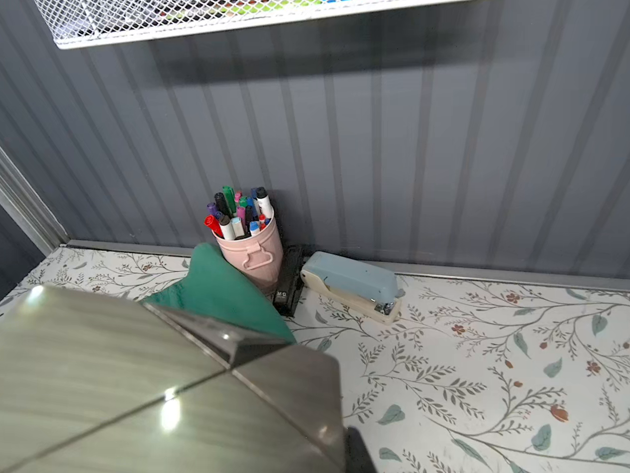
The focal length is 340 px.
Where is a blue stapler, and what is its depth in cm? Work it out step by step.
Pixel: (354, 282)
Endpoints: (306, 262), (398, 302)
Apparent span = sqrt((398 - 306)^2 + (302 - 262)^2) = 100 px
Real span: about 14.5 cm
Depth = focal length * real span / apparent span = 340 * 14.5 / 100 = 49.3 cm
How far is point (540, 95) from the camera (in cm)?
36.1
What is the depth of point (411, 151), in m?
0.436
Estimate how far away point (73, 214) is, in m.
0.709
